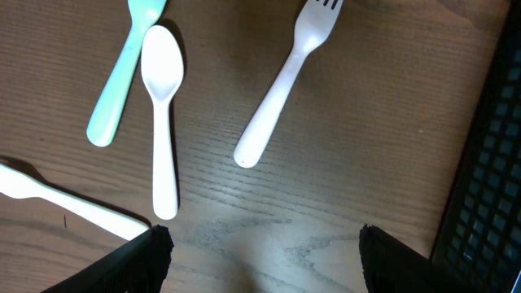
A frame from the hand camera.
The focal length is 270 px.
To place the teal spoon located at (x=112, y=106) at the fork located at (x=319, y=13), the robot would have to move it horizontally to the right in the image.
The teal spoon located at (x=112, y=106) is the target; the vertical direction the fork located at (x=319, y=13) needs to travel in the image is down.
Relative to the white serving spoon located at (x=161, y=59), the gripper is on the right.
